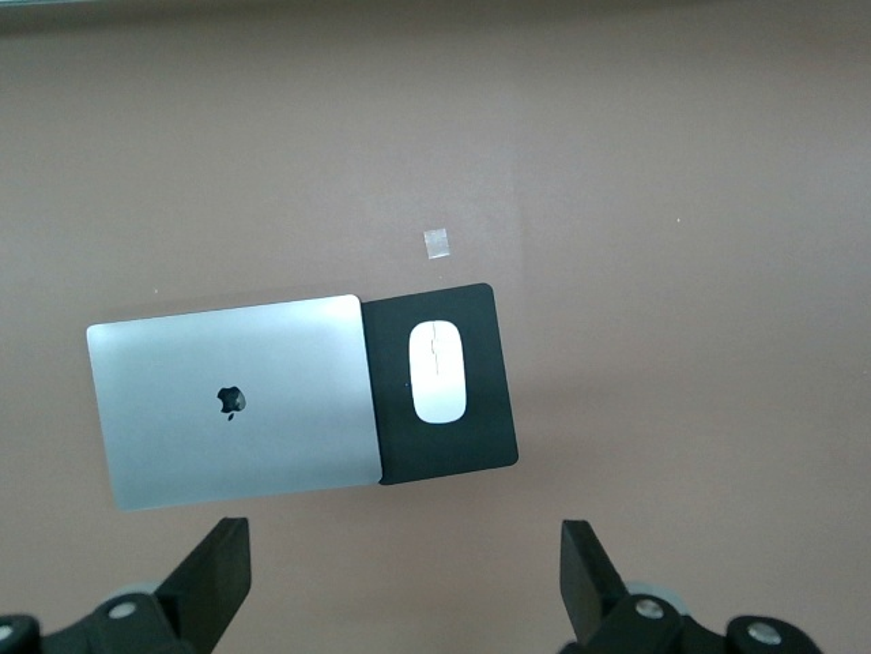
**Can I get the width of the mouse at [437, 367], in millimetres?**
60

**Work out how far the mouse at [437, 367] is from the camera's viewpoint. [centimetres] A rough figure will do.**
58

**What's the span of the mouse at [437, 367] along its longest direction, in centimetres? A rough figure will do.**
12

